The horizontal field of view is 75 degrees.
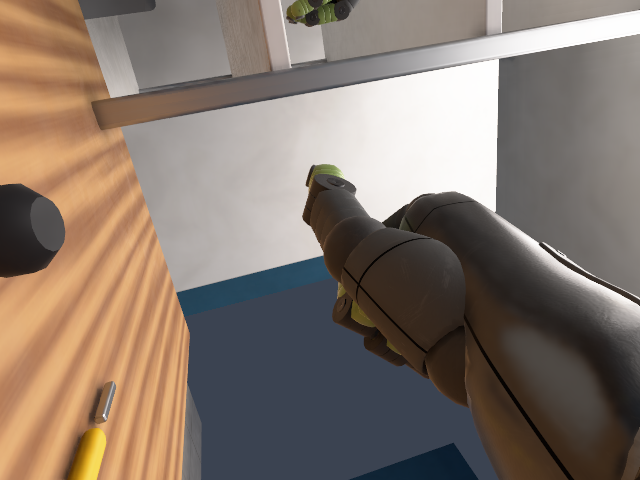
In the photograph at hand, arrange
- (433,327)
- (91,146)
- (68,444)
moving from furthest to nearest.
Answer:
(91,146) → (68,444) → (433,327)

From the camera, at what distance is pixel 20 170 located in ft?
1.204

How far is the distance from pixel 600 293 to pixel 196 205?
2.129 metres

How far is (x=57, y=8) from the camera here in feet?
1.912

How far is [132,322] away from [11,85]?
12.57 inches

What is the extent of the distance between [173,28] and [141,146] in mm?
535

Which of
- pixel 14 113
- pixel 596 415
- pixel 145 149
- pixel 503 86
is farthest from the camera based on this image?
pixel 503 86

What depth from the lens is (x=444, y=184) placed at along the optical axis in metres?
2.405

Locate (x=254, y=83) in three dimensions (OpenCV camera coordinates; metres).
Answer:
(-0.107, -0.255, 0.678)

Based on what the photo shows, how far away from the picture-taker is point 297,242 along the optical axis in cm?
230.3

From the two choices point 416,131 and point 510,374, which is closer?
point 510,374

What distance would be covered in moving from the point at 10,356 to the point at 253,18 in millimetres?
661

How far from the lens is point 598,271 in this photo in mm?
2608

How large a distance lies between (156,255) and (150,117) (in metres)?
0.287

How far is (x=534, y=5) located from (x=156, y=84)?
1500 mm

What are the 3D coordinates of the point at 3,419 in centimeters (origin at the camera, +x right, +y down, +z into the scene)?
(-20.3, 11.5, 26.7)

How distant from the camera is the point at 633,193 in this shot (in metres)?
2.256

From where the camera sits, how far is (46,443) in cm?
30.7

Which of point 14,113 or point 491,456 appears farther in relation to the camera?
point 14,113

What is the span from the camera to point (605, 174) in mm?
2395

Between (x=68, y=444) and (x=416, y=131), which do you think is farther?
(x=416, y=131)

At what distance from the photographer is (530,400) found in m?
0.071

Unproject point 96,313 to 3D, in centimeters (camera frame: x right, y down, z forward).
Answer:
(-24.6, 8.1, 45.8)
